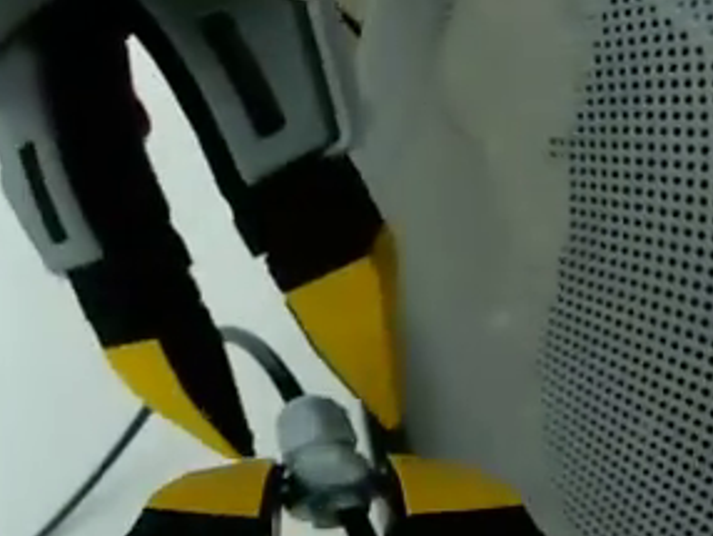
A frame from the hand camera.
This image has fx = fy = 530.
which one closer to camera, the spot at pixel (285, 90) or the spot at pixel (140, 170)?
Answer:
The spot at pixel (285, 90)
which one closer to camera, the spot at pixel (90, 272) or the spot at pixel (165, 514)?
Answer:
The spot at pixel (165, 514)
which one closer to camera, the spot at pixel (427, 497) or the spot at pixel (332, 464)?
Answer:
The spot at pixel (427, 497)
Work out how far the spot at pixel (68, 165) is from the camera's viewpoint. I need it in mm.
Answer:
105 mm
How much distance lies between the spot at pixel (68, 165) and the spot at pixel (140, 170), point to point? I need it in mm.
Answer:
19 mm
